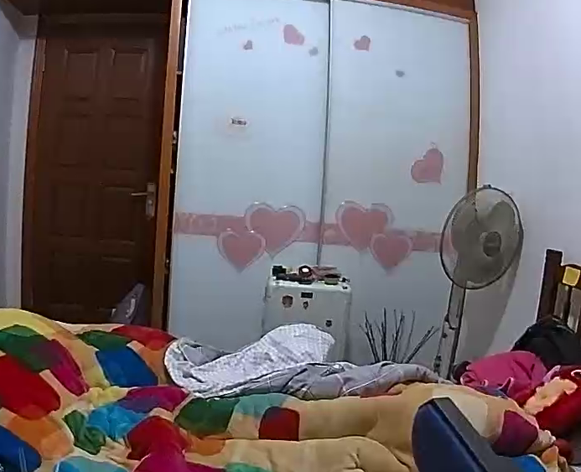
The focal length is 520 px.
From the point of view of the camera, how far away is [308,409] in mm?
1016

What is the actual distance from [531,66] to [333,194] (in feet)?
3.690

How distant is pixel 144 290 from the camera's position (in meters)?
2.778

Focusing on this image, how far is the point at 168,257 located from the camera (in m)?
2.375

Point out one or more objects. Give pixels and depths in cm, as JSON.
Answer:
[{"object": "patchwork quilt", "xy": [164, 412], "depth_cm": 98.8}, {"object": "fan", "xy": [483, 236], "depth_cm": 201.4}]

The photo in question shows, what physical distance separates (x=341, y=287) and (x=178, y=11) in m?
1.472

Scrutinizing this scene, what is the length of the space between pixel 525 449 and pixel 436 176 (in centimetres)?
178.8

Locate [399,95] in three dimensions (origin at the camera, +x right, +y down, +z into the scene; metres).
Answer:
(0.559, -0.696, 2.480)

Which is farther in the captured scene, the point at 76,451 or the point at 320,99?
the point at 320,99

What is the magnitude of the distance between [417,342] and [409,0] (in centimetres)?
172.7

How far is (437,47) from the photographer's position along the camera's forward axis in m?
2.494

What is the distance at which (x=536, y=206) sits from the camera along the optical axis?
2010 millimetres

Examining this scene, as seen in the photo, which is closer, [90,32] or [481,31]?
[481,31]

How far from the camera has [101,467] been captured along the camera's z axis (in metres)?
0.785

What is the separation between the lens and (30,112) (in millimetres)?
2775

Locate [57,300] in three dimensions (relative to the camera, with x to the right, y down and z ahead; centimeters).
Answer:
(-140.7, 39.1, 289.4)

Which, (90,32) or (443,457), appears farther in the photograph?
(90,32)

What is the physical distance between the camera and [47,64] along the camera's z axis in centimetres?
278.4
